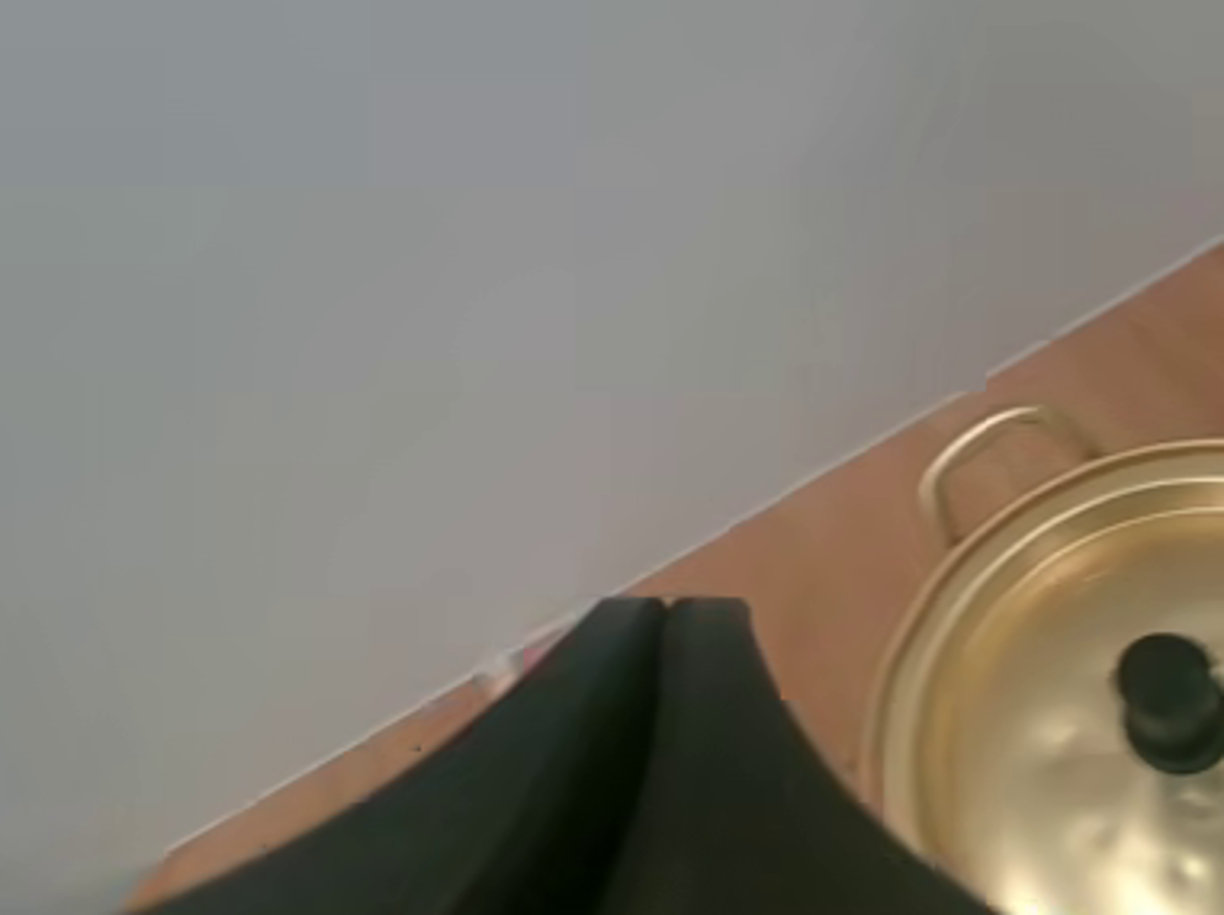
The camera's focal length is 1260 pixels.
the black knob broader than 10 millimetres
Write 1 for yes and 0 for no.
1
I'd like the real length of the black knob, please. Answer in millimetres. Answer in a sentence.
I'd say 34 millimetres.
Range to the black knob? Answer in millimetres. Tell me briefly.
About 283 millimetres.
